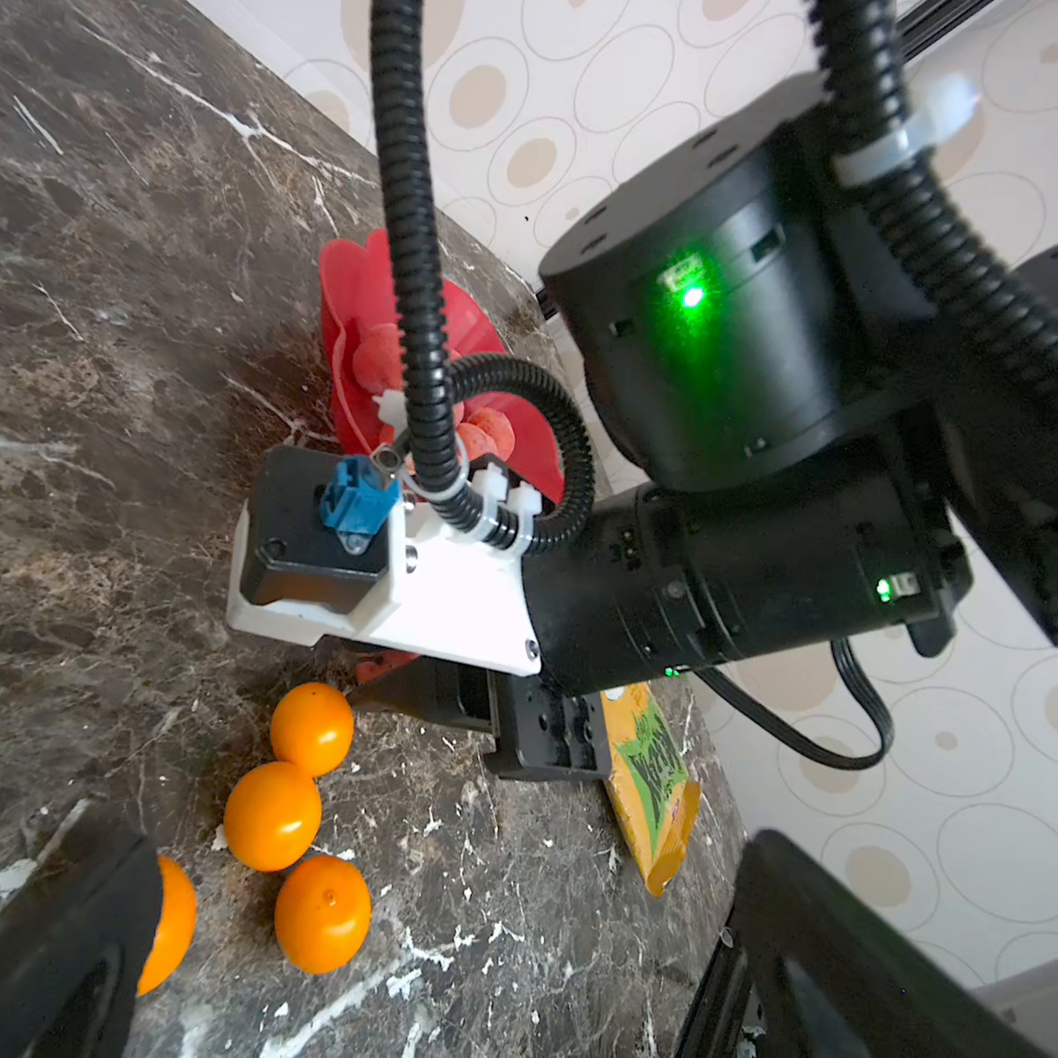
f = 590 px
How wide is the small orange fruit @ (314, 714), so I know how far to open the claw (millimeters)?
Answer: Around 32 millimeters
How far into the scene is the small orange fruit @ (314, 714), counting from the camera (millimeters)?
Answer: Around 227 millimeters
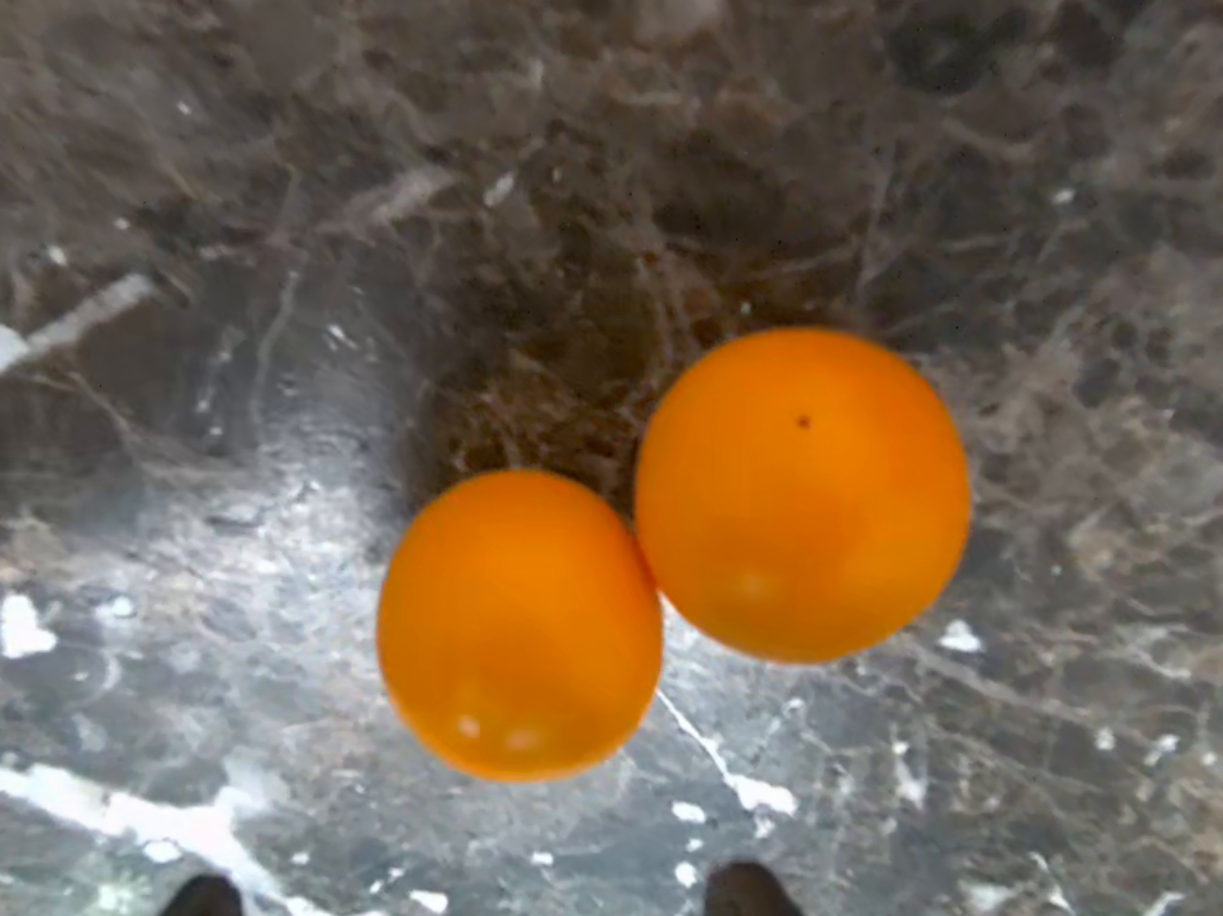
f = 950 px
How wide is the orange fruit @ (804, 462), so I know how far to open the claw (millimeters)?
Answer: Around 32 millimeters
How far into the scene is the orange fruit @ (804, 462), counting from the camera (millimeters)?
Answer: Around 89 millimeters
